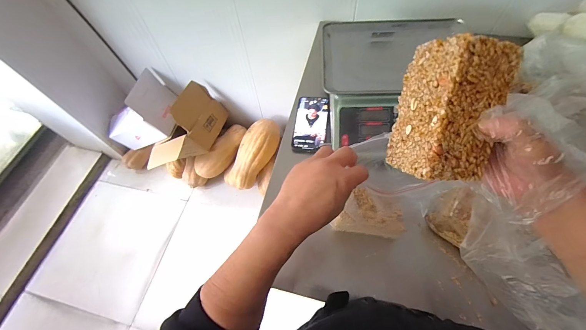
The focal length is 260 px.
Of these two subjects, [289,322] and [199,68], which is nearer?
[289,322]

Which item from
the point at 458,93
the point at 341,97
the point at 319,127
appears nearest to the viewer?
the point at 458,93

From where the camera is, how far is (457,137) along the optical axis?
0.718ft

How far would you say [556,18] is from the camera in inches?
24.37

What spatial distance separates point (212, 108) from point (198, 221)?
23.84 inches

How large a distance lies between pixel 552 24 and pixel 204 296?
3.068ft

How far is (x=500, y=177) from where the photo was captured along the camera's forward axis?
0.240 meters

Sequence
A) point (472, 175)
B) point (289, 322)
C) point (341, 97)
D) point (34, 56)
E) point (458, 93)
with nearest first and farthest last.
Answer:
1. point (458, 93)
2. point (472, 175)
3. point (289, 322)
4. point (341, 97)
5. point (34, 56)

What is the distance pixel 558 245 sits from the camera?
0.244 m

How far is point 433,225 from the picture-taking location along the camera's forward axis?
0.490 m

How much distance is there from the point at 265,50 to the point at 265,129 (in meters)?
0.380

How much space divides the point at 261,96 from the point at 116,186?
1.008 m

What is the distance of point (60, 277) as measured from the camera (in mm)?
1223

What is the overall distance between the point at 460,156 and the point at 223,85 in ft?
3.938

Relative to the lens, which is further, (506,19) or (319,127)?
(506,19)

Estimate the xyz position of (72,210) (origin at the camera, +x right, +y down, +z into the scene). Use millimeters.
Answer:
(-1197, 249, 1404)

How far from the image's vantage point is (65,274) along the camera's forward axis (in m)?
1.232

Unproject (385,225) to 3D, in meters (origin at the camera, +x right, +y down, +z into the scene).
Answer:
(0.159, 0.105, 0.446)

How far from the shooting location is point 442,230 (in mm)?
477

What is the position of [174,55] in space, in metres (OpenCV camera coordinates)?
(-0.517, -0.478, 1.131)

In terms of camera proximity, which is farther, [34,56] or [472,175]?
[34,56]

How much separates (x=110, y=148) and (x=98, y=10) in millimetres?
703

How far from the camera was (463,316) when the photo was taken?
0.423 metres
